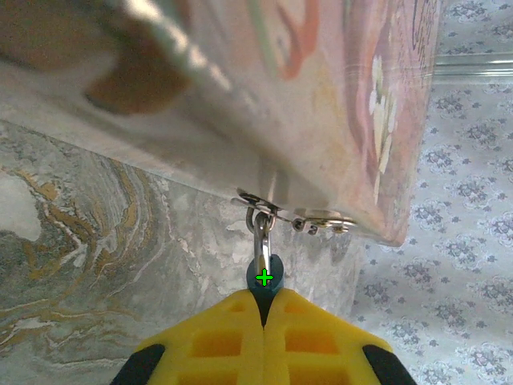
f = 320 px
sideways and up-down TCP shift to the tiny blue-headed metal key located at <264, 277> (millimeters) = 1 right, then 15 up
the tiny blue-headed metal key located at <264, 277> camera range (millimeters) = 84
